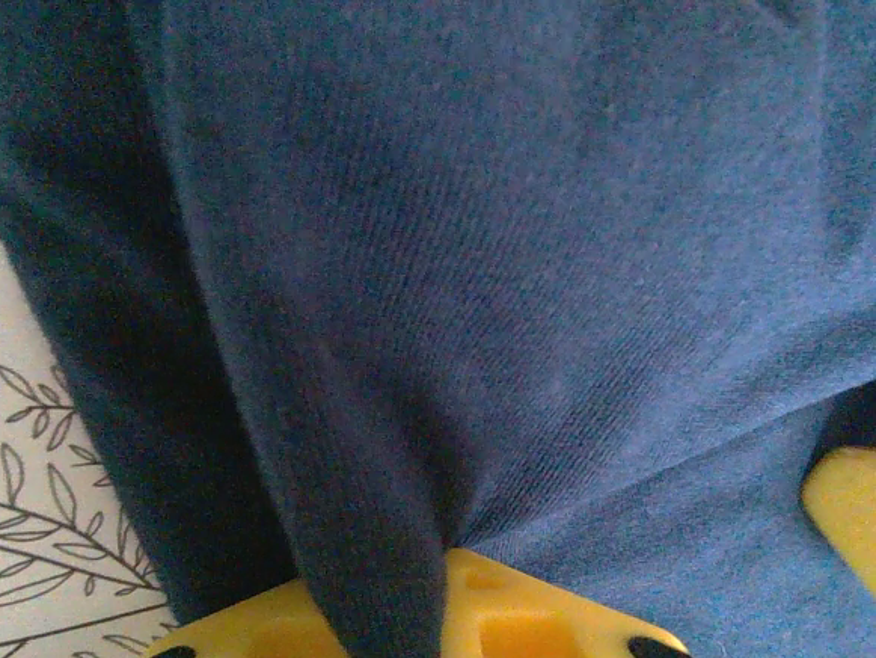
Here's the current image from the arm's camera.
fingertip distance (the navy cloth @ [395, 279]) (m)	0.05
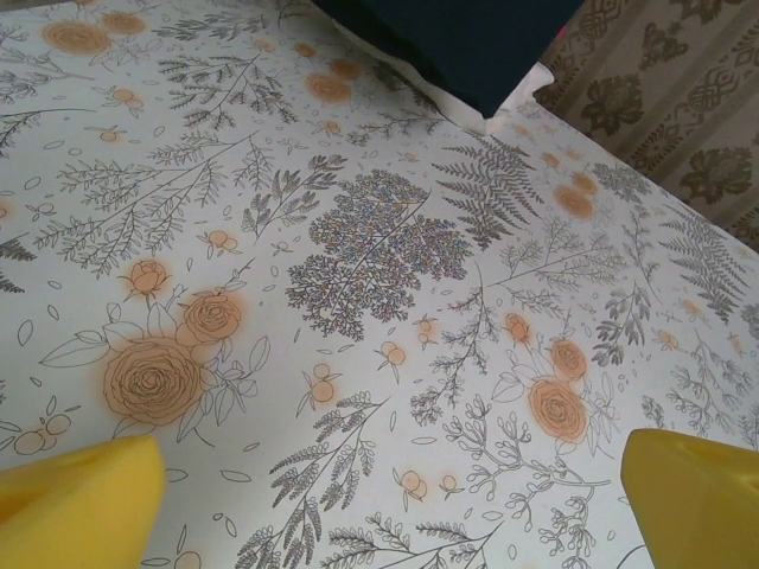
fingertip distance (the navy cloth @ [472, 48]) (m)	0.31
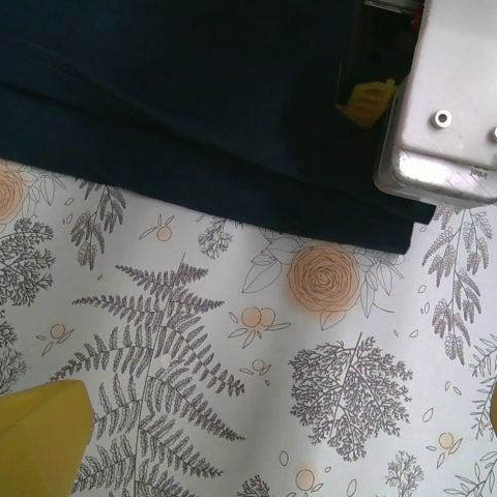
fingertip distance (the navy cloth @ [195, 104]) (m)	0.20
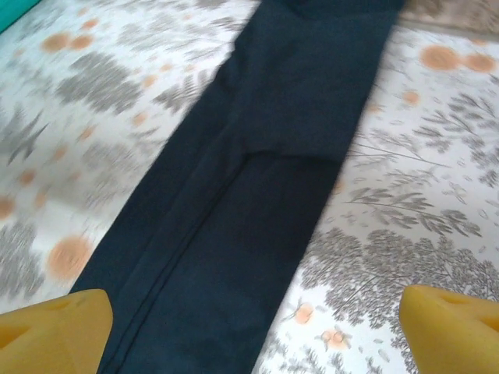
fingertip distance (the navy cloth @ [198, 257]) (m)	0.18
